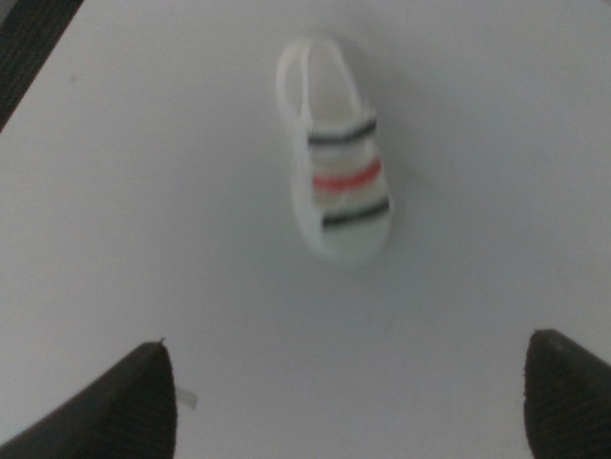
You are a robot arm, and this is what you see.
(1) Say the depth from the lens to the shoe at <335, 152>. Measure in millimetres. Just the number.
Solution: 337
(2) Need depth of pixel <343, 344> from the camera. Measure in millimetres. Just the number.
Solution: 347
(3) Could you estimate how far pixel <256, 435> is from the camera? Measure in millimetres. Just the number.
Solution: 338
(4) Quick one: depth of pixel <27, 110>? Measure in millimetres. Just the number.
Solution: 328
